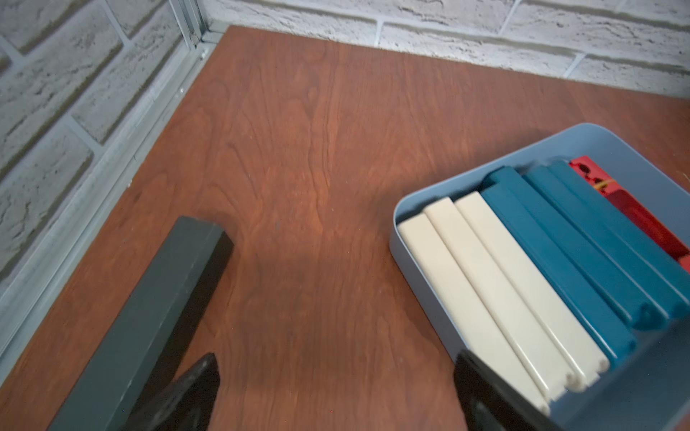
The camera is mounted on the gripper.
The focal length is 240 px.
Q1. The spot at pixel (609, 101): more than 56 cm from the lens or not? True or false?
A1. False.

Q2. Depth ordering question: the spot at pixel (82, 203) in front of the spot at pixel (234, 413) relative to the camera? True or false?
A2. False.

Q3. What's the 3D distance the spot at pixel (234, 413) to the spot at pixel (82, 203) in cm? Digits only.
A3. 25.0

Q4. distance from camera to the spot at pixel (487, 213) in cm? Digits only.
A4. 19.9

